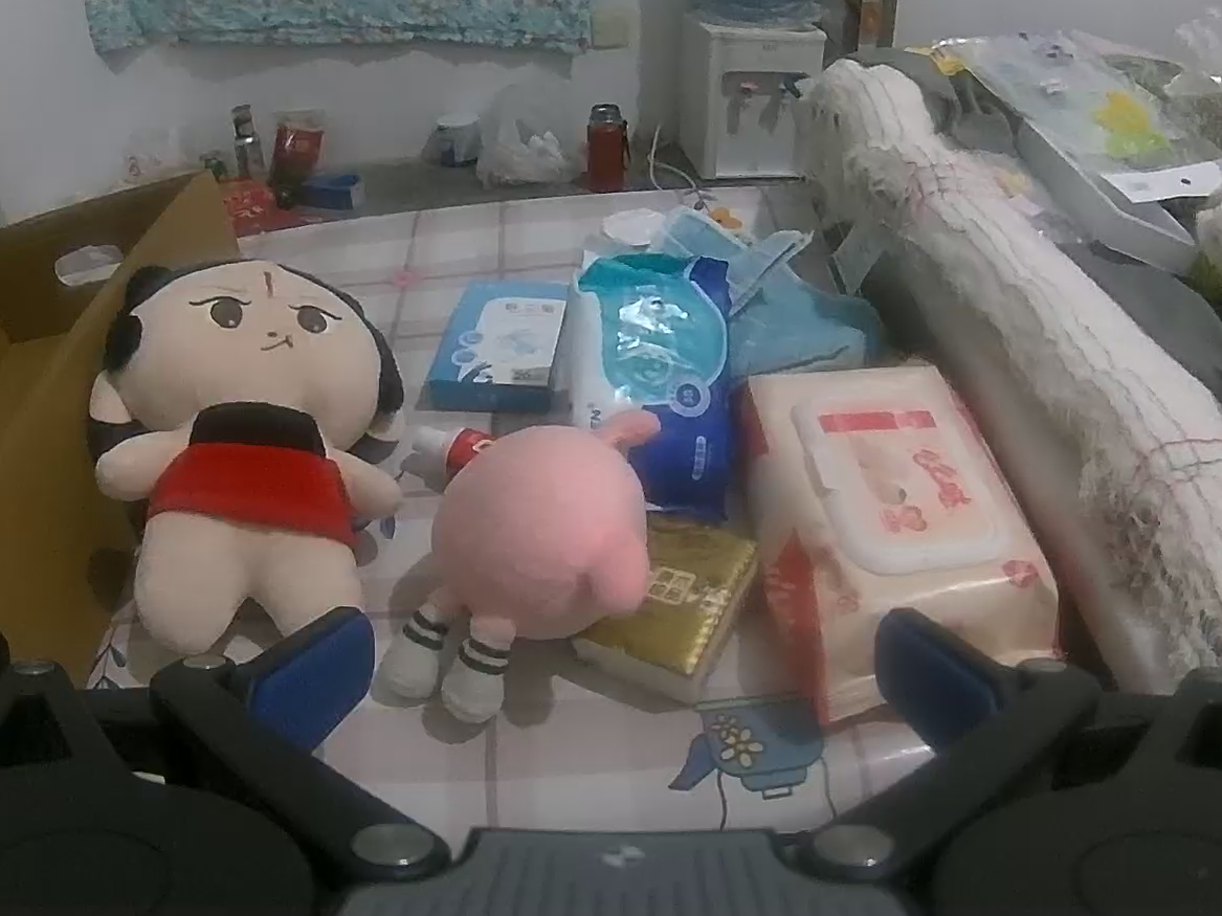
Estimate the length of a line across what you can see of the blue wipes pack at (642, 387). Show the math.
Physical size ≈ 7.5 cm
Opposite edges: (570, 390), (728, 385)
Size in the image = √((728 − 570)² + (390 − 385)²) = 158 px
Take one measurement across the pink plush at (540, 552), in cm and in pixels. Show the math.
Physical size ≈ 11.6 cm
Opposite edges: (478, 722), (586, 431)
Size in the image = √((586 − 478)² + (722 − 431)²) = 310 px
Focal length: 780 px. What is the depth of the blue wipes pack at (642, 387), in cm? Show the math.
Depth = focal length × physical size / size in the image = 780 × 7.5 / 158 = 37.0 cm
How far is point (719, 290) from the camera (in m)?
0.409
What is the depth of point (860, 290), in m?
0.514
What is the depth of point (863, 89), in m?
0.510
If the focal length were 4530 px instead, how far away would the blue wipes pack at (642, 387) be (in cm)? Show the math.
Depth = focal length × physical size / size in the image = 4530 × 7.5 / 158 = 215.0 cm
